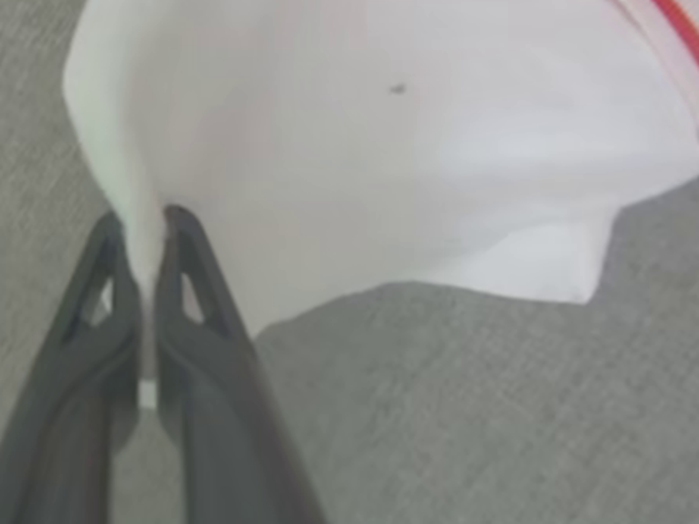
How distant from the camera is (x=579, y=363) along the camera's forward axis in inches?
7.07

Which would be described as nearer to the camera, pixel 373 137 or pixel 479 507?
pixel 373 137

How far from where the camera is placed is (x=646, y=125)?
151 mm

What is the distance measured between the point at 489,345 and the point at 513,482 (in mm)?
32

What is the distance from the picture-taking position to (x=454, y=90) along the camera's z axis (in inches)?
5.55

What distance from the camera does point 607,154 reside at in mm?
150

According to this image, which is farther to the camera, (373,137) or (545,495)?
(545,495)

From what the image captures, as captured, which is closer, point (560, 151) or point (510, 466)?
point (560, 151)

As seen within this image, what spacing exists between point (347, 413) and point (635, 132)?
0.08m

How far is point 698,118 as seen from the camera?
154 mm

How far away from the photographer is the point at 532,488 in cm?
18.3

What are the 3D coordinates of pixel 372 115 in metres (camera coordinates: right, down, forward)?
(0.004, -0.028, 0.137)

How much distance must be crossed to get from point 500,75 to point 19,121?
0.347 ft

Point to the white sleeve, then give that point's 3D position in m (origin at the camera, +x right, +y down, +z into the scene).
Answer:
(386, 115), at (0.007, -0.028, 0.138)

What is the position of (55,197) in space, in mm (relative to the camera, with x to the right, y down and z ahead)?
(-69, -15, 160)

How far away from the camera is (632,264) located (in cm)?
17.7

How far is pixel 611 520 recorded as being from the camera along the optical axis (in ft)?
0.61

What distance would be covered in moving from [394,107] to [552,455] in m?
0.09
